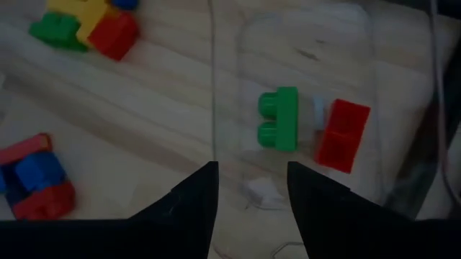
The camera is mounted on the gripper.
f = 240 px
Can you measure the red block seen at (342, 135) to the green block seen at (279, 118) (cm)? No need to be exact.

6 centimeters

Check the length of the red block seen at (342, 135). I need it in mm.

64 millimeters

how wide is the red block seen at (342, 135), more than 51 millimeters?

no

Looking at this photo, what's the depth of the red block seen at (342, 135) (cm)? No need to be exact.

22 centimeters

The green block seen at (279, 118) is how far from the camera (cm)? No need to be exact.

24 centimeters

